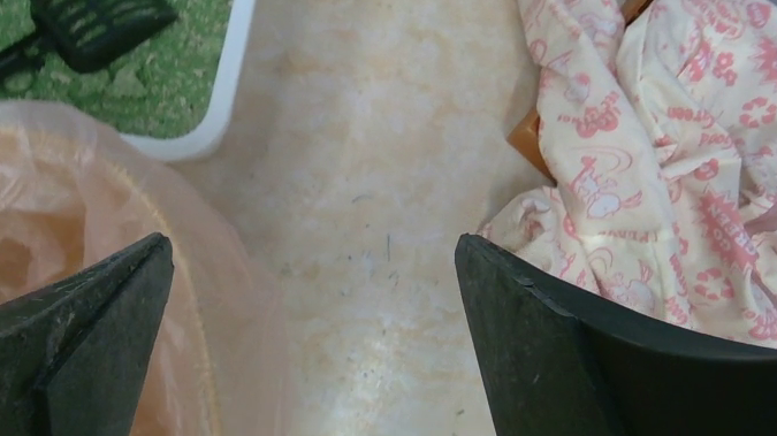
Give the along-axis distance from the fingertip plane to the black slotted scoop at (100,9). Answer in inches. Roughly 12.9 in.
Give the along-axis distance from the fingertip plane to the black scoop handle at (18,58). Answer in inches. Roughly 11.6 in.
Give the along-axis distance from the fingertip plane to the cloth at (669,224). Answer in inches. Roughly 5.6 in.
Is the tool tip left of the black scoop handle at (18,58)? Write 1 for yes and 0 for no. 0
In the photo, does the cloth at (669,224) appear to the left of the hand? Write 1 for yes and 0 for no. 0
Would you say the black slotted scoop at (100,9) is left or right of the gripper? Left.
